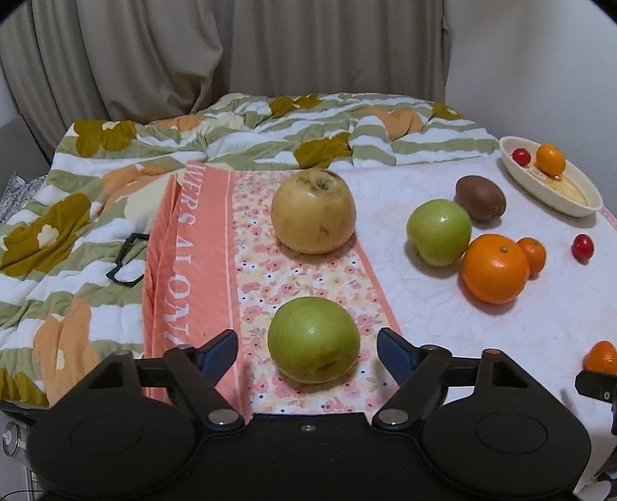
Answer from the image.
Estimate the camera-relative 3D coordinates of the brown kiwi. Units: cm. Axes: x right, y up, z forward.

(17.1, 7.1, 24.3)

